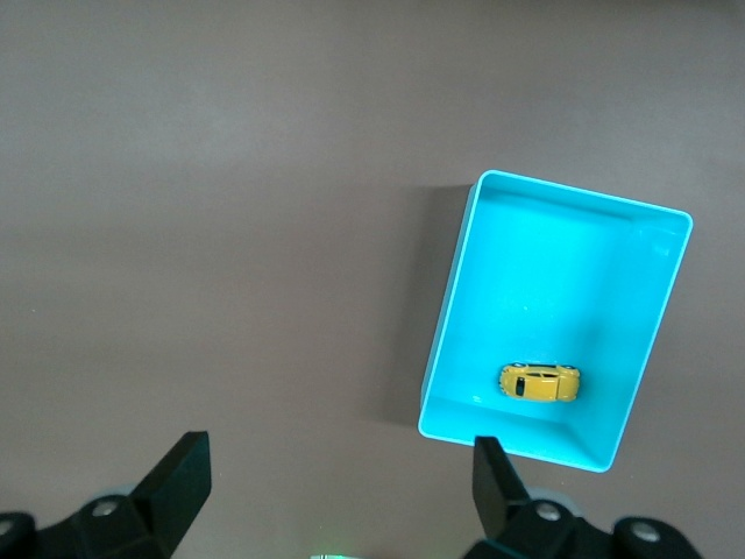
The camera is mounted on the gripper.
Does the car @ (x=539, y=383) stretch wider than 3 cm? Yes.
How long is the car @ (x=539, y=383)? Tell me briefly. Roughly 10.4 cm at its longest.
